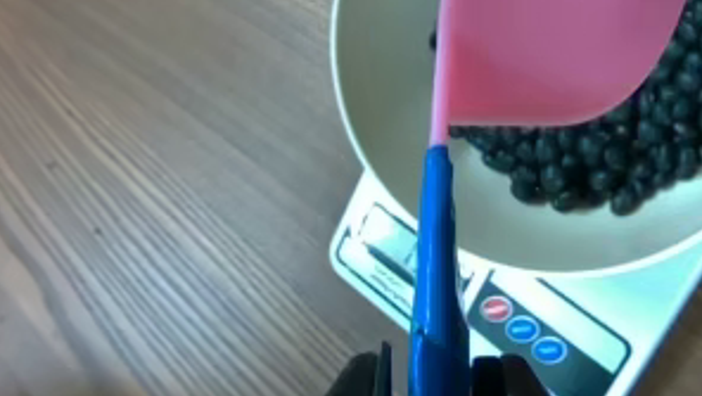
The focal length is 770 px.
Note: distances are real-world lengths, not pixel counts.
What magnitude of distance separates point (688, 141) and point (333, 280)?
204 millimetres

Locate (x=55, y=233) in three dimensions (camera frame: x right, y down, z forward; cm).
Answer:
(-19.0, 2.1, 53.1)

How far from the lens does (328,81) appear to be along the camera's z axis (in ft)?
1.35

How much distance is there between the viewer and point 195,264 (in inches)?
18.20

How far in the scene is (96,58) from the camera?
20.14 inches

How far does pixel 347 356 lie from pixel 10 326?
0.27m

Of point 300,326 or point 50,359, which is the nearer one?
point 300,326

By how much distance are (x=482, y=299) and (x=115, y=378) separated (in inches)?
10.32

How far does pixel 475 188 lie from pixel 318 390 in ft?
0.56

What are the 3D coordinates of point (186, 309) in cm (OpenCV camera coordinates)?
(-9.3, 6.3, 46.7)

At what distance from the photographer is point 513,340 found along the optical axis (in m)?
0.33

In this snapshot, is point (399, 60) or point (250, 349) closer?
point (399, 60)

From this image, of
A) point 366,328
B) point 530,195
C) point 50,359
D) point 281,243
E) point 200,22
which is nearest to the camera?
point 530,195

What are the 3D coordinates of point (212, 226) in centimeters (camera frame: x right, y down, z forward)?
(-7.7, 1.5, 45.5)

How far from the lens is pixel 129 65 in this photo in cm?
49.5

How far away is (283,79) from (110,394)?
0.23m

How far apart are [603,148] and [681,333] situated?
9.4 cm

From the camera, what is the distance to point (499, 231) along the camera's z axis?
0.891ft

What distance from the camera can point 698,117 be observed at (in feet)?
0.86

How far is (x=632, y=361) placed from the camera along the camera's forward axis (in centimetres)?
30.3

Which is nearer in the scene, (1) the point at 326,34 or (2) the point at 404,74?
(2) the point at 404,74

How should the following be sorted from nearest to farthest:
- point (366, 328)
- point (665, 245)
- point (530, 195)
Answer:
point (665, 245), point (530, 195), point (366, 328)

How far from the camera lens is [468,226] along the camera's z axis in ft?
0.89
